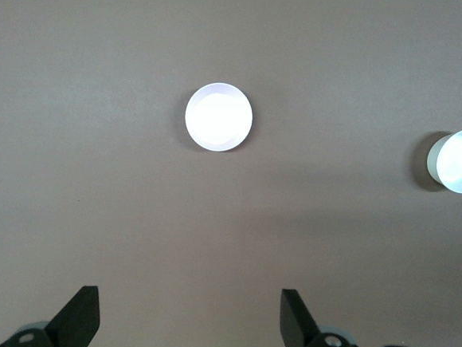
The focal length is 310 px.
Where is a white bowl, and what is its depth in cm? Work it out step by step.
Pixel: (448, 161)
Edges: (444, 136), (444, 186)
Size in pixels = 186 - 136 = 50 px
Real size: about 9.1 cm
Distance = focal length * real size / size in pixels = 310 * 9.1 / 50 = 56.4 cm
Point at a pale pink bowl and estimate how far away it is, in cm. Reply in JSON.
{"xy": [219, 116], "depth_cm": 58.7}
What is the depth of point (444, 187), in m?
0.61
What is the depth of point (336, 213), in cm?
62.2
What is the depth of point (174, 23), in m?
0.57
